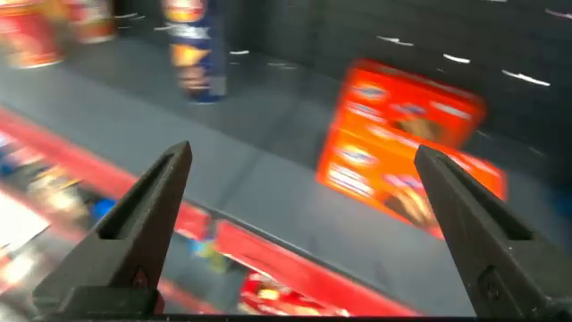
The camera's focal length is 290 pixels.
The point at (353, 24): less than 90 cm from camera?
Yes.
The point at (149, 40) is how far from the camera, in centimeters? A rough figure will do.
Close to 60 cm.
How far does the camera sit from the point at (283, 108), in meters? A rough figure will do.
0.50 m or so.
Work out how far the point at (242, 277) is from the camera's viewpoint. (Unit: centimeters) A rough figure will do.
About 69 cm from the camera.
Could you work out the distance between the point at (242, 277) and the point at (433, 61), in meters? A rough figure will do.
Somewhere around 0.60 m.
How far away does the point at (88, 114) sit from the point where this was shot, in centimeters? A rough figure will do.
Close to 45 cm.
